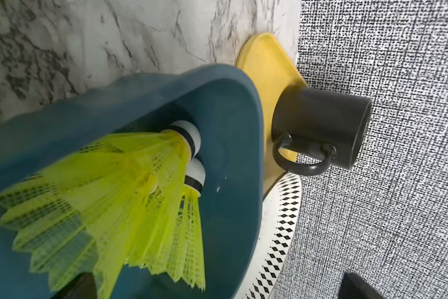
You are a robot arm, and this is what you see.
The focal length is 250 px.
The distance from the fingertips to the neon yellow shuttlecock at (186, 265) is 63 mm.
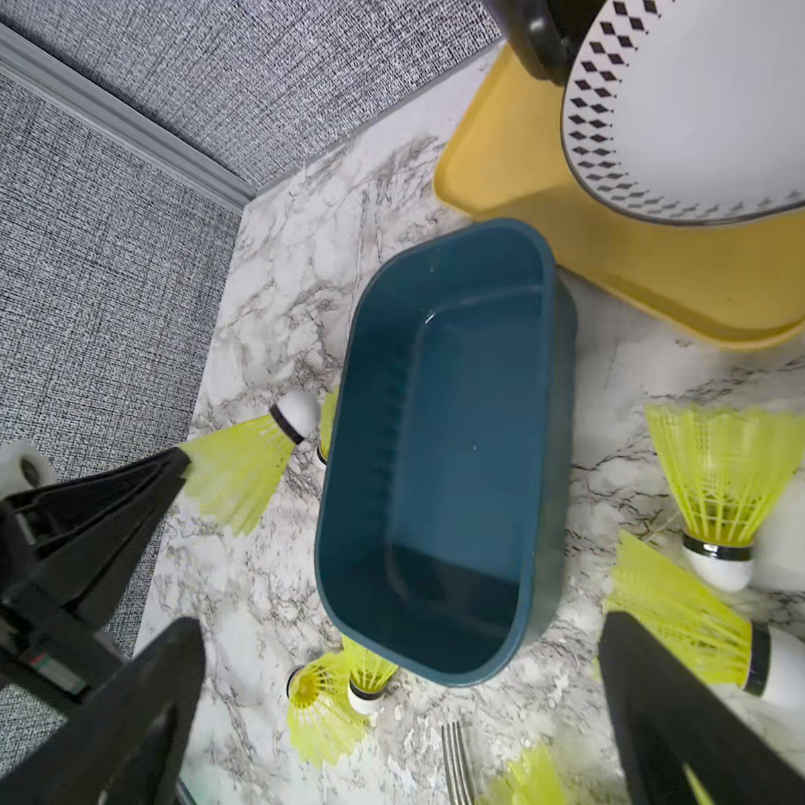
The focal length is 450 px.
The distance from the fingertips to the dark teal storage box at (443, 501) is 237 mm.
